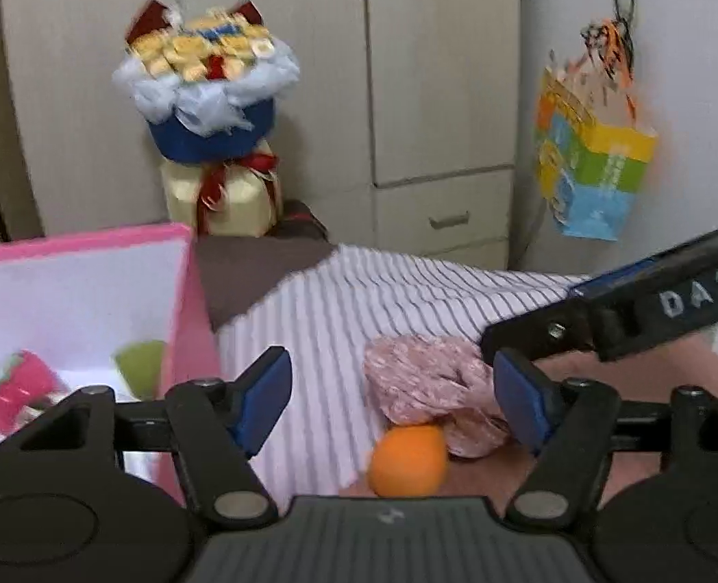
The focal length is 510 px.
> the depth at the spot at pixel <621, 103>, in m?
0.664m.
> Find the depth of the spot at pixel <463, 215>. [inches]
44.8in.
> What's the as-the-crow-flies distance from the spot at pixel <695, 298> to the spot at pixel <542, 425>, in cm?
5.7cm.
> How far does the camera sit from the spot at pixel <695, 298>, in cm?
11.2cm.
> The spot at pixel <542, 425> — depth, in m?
0.099m.
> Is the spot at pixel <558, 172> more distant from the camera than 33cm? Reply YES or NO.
YES.
